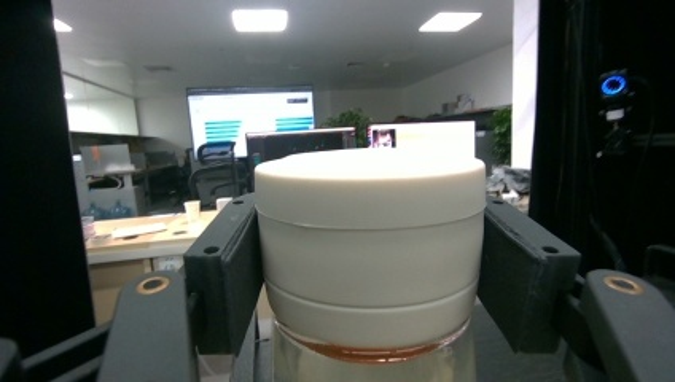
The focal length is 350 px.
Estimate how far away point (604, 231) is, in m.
1.070
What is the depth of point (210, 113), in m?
3.492
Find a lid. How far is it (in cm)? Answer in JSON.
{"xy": [352, 188], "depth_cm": 6.5}
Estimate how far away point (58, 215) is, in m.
1.053
